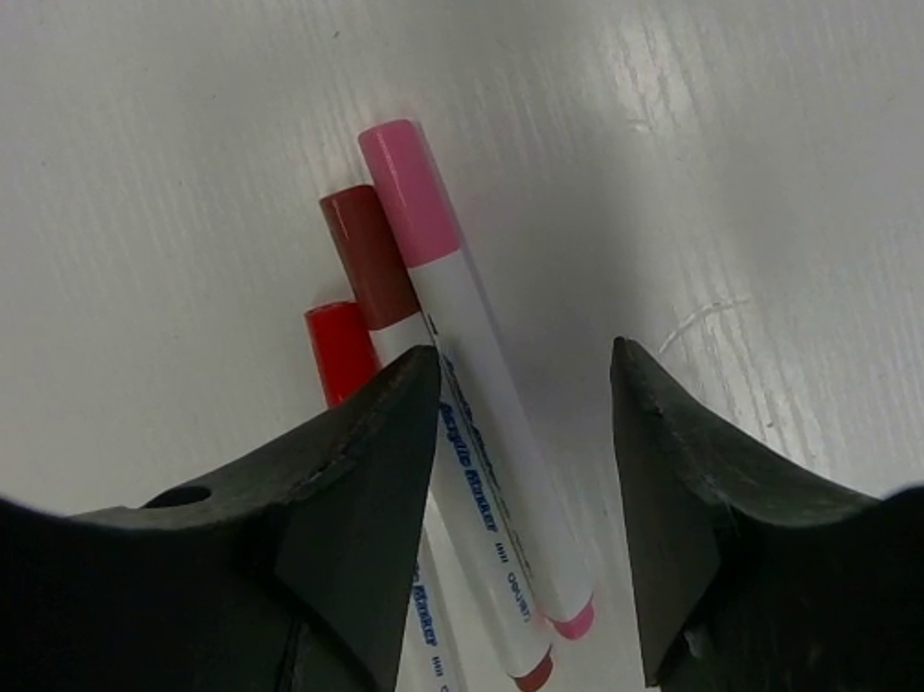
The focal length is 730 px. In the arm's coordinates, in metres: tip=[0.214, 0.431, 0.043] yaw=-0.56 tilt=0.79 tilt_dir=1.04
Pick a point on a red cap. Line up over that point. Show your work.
Red cap: at (344, 351)
Where the gripper would land: (528, 344)
Gap right in the image ≈ -0.039 m
Gap up in the image ≈ 0.000 m
Image right, in the arm's axes = (cos(yaw), sin(yaw)) = (cos(-0.56), sin(-0.56)) = (0.847, -0.531)
Image up, in the arm's axes = (-sin(yaw), cos(yaw)) = (0.531, 0.847)
Move = gap right * image right + gap up * image up = -0.039 * (0.847, -0.531) + 0.000 * (0.531, 0.847) = (-0.033, 0.021) m
New position = tip + move = (0.214, 0.431) + (-0.033, 0.021) = (0.181, 0.452) m
Length of the move = sqrt((-0.033)^2 + 0.021^2) = 0.039 m
Lined up already (within 0.02 m)? 0.039 >= 0.02, so no
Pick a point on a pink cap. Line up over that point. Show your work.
Pink cap: at (405, 175)
Where the gripper would land: (528, 344)
Gap right in the image ≈ -0.024 m
Gap up in the image ≈ 0.037 m
Image right, in the arm's axes = (cos(yaw), sin(yaw)) = (cos(-0.56), sin(-0.56)) = (0.847, -0.531)
Image up, in the arm's axes = (-sin(yaw), cos(yaw)) = (0.531, 0.847)
Move = gap right * image right + gap up * image up = -0.024 * (0.847, -0.531) + 0.037 * (0.531, 0.847) = (-0.001, 0.044) m
New position = tip + move = (0.214, 0.431) + (-0.001, 0.044) = (0.213, 0.475) m
Length of the move = sqrt((-0.001)^2 + 0.044^2) = 0.044 m
Lined up already (within 0.02 m)? 0.044 >= 0.02, so no
